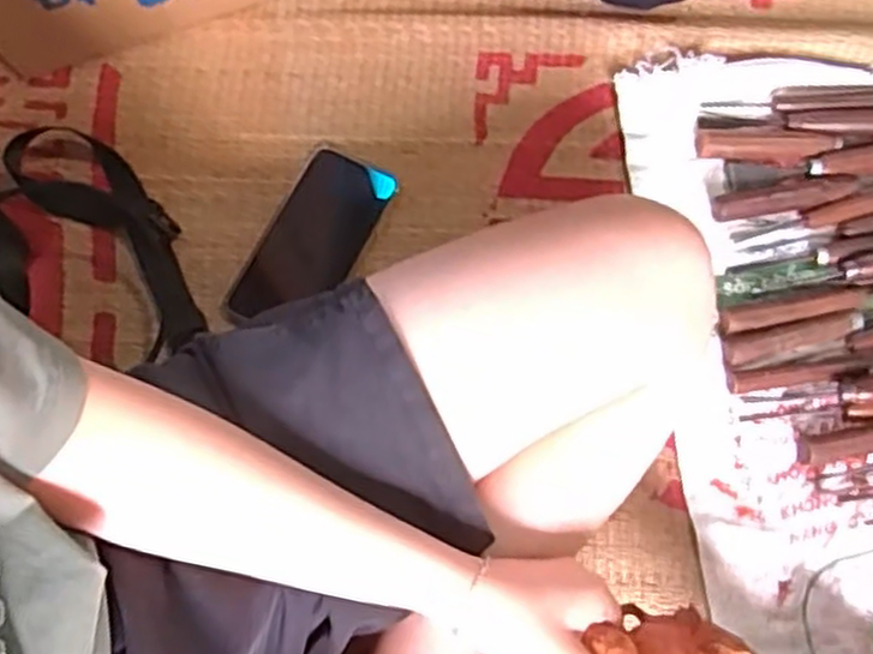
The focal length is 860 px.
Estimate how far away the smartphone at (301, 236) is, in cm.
68.2
